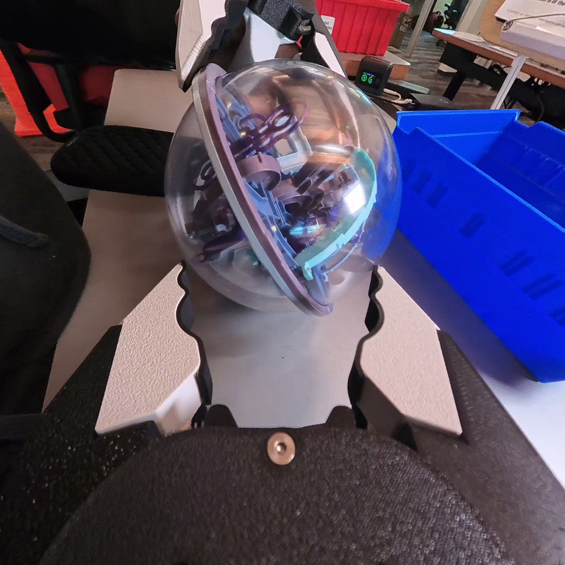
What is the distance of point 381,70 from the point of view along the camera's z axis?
0.567 m

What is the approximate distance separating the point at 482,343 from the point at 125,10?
1.537 ft

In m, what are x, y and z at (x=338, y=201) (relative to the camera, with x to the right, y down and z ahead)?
(0.027, -0.039, 0.114)

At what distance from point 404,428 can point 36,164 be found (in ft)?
1.031

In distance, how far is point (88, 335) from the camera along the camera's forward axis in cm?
18.2

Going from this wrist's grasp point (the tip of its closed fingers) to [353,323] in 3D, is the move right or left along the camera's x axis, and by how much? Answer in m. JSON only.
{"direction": "right", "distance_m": 0.065}

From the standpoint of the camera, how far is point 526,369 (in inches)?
8.28

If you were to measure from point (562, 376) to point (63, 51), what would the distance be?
58.4 cm

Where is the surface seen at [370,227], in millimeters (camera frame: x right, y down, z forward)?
(45, -28, 121)

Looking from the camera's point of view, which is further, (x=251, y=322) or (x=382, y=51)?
(x=382, y=51)

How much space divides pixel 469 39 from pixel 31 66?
2284 millimetres

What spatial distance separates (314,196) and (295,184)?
0.42 inches

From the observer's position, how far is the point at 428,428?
5.7 centimetres

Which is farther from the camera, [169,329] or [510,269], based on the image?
[510,269]

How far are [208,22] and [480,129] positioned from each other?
0.367 meters

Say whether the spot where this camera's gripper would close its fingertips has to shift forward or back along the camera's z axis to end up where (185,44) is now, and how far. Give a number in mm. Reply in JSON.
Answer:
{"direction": "back", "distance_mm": 37}

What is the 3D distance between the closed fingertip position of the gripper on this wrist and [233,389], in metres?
0.101

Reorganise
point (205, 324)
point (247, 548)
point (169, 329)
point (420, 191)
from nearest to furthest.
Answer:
point (247, 548) → point (169, 329) → point (205, 324) → point (420, 191)

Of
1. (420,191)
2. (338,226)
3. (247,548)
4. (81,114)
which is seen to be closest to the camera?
(247,548)

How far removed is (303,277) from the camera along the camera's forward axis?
110mm

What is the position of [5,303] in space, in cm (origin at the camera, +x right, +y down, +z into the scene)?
(-17.8, 1.3, 15.2)

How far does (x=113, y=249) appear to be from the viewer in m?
0.231

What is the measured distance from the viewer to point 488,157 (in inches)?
13.84

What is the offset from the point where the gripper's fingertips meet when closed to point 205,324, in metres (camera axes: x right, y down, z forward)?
(-0.064, 0.049, 0.046)

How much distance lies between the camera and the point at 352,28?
61.9 cm

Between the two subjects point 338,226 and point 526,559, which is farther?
point 338,226

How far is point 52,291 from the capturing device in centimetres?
18.2
